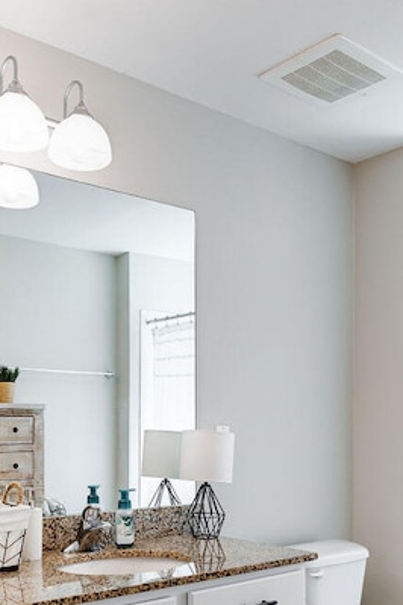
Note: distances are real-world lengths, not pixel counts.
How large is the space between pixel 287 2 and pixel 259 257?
994 millimetres

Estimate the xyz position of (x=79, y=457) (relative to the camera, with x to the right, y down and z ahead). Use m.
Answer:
(-0.41, 0.52, 2.26)

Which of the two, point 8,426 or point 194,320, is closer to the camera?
point 8,426

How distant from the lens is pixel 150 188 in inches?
102

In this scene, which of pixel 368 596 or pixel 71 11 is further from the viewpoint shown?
pixel 368 596

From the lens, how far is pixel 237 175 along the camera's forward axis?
2906mm

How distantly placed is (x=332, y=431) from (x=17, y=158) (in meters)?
1.78

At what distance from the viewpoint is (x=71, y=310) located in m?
2.34

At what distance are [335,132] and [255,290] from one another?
0.74 m

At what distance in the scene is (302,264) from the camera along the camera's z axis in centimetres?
311

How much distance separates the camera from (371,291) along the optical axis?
3.30m

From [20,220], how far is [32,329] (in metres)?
0.34

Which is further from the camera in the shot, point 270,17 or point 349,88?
point 349,88

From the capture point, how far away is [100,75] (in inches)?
98.4

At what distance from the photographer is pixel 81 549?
2119mm

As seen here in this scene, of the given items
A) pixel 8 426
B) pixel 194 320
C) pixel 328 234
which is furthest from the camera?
pixel 328 234

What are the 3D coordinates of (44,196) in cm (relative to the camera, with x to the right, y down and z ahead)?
(-50, -32, 231)

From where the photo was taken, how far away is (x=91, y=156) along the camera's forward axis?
2.17 m

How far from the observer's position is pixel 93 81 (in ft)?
8.13

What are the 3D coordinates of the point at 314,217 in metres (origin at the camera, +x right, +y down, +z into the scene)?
(0.49, -0.35, 3.21)

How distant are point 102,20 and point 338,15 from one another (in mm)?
697

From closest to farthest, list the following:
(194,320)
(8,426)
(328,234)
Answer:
(8,426) < (194,320) < (328,234)

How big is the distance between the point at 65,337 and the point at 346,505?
161cm
